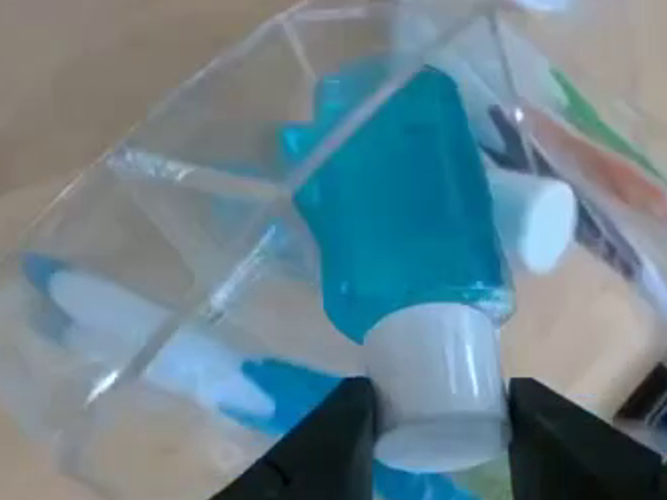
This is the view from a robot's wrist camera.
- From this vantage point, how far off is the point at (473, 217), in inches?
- 4.5 in
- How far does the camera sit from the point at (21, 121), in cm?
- 16.3 cm
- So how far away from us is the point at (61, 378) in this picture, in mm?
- 182 mm
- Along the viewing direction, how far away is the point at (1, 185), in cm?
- 16.2 cm
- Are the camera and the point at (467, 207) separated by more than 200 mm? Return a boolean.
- False
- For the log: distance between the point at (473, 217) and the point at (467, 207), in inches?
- 0.1 in
